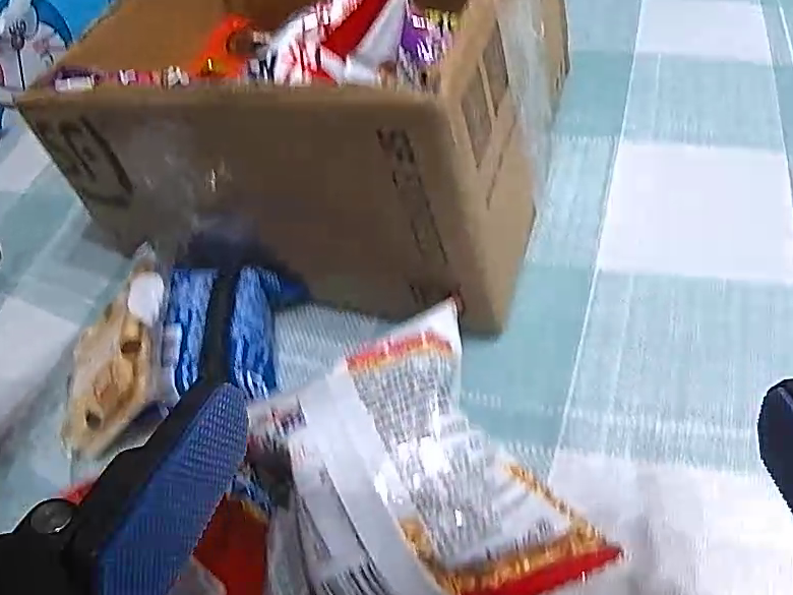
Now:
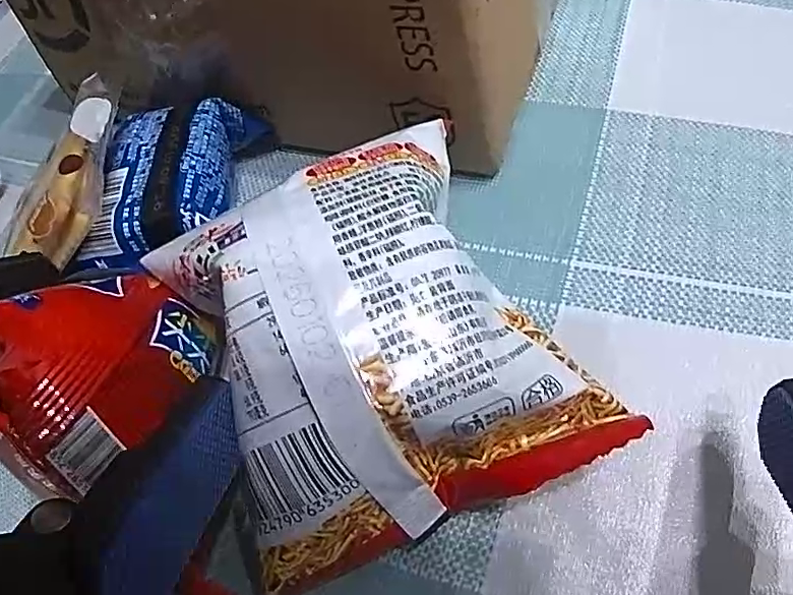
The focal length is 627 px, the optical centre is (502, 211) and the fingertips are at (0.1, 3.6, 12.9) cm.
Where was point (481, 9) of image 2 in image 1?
[482, 217]
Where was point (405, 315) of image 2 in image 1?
[432, 482]
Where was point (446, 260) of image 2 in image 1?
[462, 440]
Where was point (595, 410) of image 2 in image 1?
[580, 542]
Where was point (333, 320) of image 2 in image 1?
[378, 487]
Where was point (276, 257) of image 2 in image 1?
[331, 440]
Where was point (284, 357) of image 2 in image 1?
[343, 516]
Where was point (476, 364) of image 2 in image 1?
[487, 515]
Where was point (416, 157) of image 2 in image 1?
[435, 349]
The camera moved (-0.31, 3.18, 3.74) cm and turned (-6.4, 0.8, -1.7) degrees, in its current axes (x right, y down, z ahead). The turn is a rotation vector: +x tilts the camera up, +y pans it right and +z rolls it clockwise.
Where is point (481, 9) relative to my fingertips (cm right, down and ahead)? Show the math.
Match in image 1: (482, 217)
Lens distortion: small
Corrected for the turn = (482, 217) rotated by (6.4, -0.8, 1.7) degrees = (474, 146)
Shift in y = 146 − 9 = 137 px
Pixels from centre = 146 − 211 = -65 px
Depth = (focal length × move down − pixels from centre × move ahead) ÷ shift = (627 × 3.18 − (-65) × 3.74) ÷ 137 = (1993.86 − (-243.1)) ÷ 137 = 2236.96 ÷ 137 = 16.3 cm
Right of the camera ≈ -0.6 cm
Down from the camera ≈ -5.5 cm
Offset = (right, down, depth) − fingertips = (-0.6, -5.5, 16.3) − (0.1, 3.6, 12.9) = (-0.7, -9.1, 3.4) cm
Is that point where the fingertips would close? no
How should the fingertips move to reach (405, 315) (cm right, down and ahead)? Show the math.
Match in image 1: (432, 482)
Lens distortion: too large to triangulate
Depth ≈ 11.9 cm
Right of the camera = (x − centre x) × depth ÷ focal length = (405 − 502) × 11.9 ÷ 627 = -1.8 cm
Down from the camera = (y − centre y) × depth ÷ focal length = (315 − 211) × 11.9 ÷ 627 = 2.0 cm
Offset = (right, down, depth) − fingertips = (-1.8, 2.0, 11.9) − (0.1, 3.6, 12.9) = (-1.9, -1.6, -1.0) cm
Is that point where the fingertips would close? no
